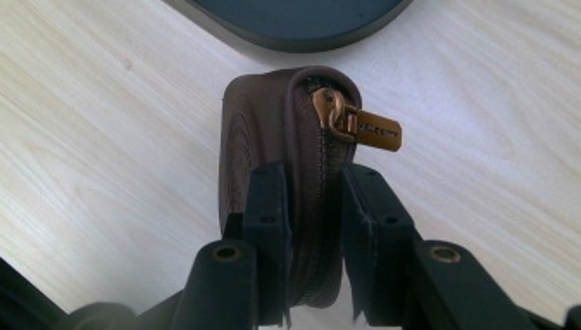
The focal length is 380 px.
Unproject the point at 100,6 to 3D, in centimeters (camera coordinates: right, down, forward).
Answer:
(-11.2, -9.4, 21.8)

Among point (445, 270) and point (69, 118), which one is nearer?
point (445, 270)

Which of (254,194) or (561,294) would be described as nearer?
(254,194)

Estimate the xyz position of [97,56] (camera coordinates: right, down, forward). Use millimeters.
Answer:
(-115, -65, 220)

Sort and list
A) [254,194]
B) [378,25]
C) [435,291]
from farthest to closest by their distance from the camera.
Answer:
1. [378,25]
2. [254,194]
3. [435,291]

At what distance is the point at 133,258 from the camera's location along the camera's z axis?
22.6 cm

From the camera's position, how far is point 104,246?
227 millimetres

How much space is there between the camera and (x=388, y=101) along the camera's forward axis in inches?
8.12

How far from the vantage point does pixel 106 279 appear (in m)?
0.228

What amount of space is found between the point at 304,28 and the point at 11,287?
271 mm

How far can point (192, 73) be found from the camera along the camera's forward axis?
0.215m

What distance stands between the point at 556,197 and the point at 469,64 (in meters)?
0.084

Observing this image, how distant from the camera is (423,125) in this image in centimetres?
20.5

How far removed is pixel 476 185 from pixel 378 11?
107 millimetres

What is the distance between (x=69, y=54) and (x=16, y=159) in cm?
7.5

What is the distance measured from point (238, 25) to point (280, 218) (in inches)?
5.69

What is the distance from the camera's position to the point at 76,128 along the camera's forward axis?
0.224 m

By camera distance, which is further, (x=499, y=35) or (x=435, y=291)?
(x=499, y=35)

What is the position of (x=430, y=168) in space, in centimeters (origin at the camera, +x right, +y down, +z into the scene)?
(7.6, 0.2, 20.7)

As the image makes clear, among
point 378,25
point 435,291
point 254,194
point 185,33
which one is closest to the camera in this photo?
point 435,291

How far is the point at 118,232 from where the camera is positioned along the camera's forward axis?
226 millimetres

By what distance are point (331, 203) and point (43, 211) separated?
8.13 inches

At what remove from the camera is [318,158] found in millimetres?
107
